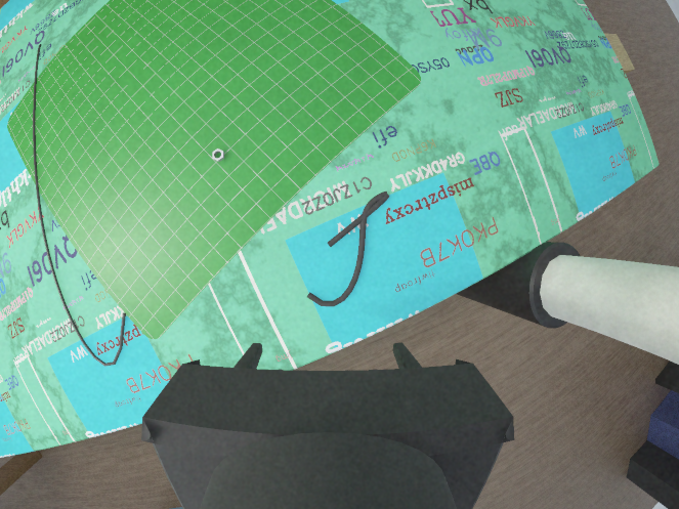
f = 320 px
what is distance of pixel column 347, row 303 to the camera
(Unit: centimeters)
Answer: about 26.9 centimetres
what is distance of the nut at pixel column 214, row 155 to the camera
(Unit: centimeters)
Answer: about 24.7 centimetres
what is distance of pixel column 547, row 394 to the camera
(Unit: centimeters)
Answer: about 112.1 centimetres
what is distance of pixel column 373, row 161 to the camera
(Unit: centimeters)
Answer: about 26.6 centimetres
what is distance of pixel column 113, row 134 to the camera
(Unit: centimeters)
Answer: about 23.8 centimetres
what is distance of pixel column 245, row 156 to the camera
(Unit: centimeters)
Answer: about 25.4 centimetres
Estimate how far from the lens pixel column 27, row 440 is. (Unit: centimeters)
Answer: about 23.1 centimetres
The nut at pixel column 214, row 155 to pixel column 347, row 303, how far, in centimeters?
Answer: about 17.1 centimetres
